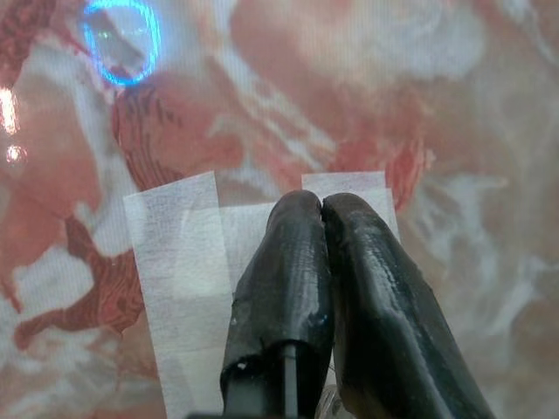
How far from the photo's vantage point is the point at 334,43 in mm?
133

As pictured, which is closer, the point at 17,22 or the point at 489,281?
the point at 17,22

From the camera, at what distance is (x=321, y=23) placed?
0.131m

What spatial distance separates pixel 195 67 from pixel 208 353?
0.109 meters

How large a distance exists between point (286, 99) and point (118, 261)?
0.087m

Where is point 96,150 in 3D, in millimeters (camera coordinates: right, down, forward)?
(-64, -19, 124)

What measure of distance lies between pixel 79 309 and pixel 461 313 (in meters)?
0.158

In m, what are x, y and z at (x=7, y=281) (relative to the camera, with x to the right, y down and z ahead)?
(-0.096, 0.028, 0.125)

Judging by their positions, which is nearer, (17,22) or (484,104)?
(17,22)

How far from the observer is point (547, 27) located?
145mm

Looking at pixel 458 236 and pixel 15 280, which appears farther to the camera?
pixel 458 236

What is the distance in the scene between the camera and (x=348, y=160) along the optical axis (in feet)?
0.457

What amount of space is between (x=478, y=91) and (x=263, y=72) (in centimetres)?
8.9

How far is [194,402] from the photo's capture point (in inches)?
5.54

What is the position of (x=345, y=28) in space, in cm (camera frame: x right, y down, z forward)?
(2.5, -6.6, 13.2)

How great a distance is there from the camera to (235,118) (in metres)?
0.131

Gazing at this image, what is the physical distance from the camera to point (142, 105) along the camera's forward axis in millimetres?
125

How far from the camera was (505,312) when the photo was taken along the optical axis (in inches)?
6.27

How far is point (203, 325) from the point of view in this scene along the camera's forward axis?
13.7 centimetres

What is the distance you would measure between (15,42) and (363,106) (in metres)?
0.123

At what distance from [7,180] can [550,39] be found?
0.711 feet
